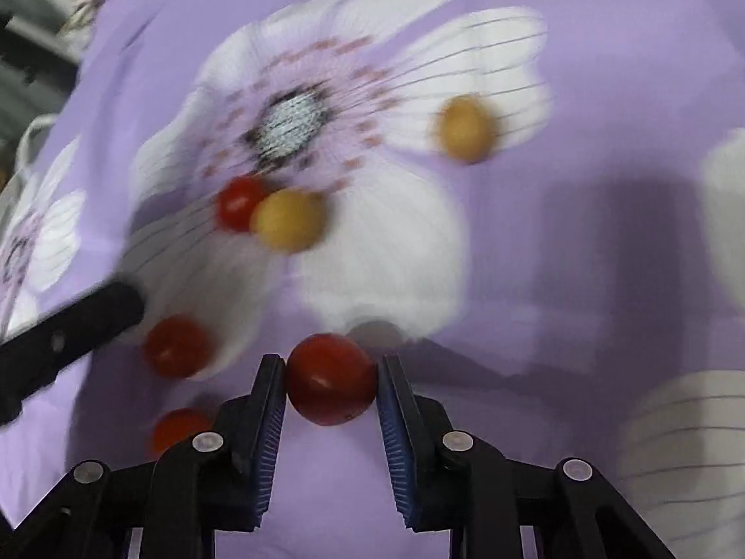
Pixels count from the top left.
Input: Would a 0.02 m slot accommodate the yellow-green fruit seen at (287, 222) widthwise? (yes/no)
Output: No.
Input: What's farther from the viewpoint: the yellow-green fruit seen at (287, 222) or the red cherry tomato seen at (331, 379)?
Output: The yellow-green fruit, it's more distant.
